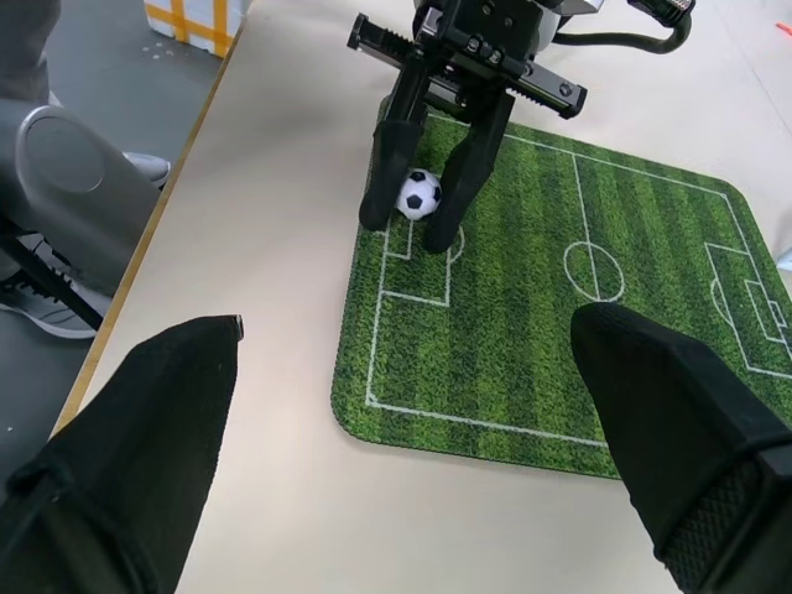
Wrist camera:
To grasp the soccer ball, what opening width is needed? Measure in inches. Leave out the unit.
0.7
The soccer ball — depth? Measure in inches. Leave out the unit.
8.2
